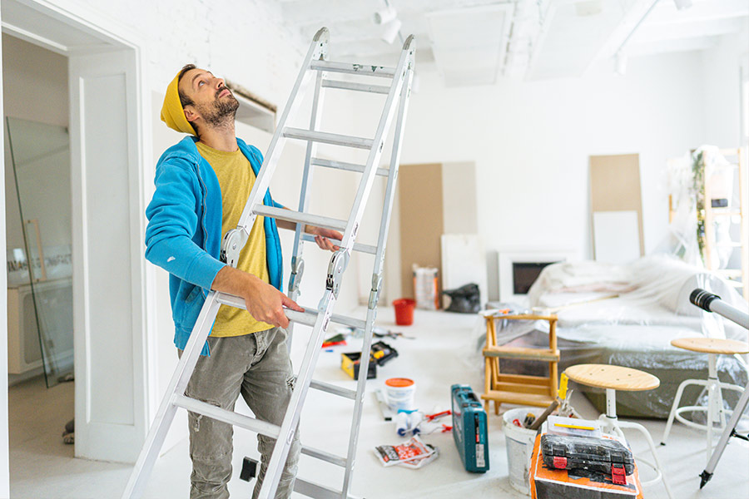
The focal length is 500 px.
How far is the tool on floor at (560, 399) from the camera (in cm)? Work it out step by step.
Edge pixels: (565, 373), (530, 429)
Actual span ~ 29.3 cm
Span in pixels = sqrt((565 - 530)**2 + (429 - 373)**2) = 66 px
Depth = focal length * actual span / span in pixels = 500 * 29.3 / 66 = 222.0 cm
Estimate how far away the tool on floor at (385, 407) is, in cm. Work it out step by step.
Edge pixels: (376, 389), (391, 420)
Actual span ~ 22.9 cm
Span in pixels = sqrt((391 - 376)**2 + (420 - 389)**2) = 34 px
Depth = focal length * actual span / span in pixels = 500 * 22.9 / 34 = 336.8 cm
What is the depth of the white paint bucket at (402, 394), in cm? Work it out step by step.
Edge pixels: (396, 377), (396, 412)
Actual span ~ 22.2 cm
Span in pixels = 412 - 377 = 35 px
Depth = focal length * actual span / span in pixels = 500 * 22.2 / 35 = 317.1 cm
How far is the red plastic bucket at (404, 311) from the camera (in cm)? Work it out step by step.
Edge pixels: (404, 297), (404, 326)
Actual span ~ 33.7 cm
Span in pixels = 326 - 297 = 29 px
Depth = focal length * actual span / span in pixels = 500 * 33.7 / 29 = 581.0 cm
